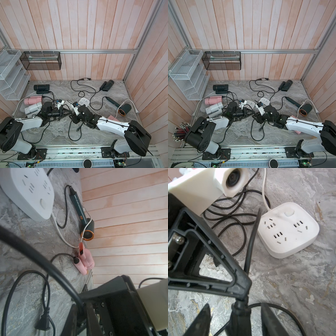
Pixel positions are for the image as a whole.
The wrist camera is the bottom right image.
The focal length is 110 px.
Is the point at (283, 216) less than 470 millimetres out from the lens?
Yes.
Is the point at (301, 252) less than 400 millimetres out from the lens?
Yes.
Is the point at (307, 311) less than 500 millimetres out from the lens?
Yes.
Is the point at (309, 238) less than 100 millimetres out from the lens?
No.
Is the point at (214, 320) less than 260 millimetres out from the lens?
Yes.
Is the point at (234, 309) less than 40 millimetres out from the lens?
No.
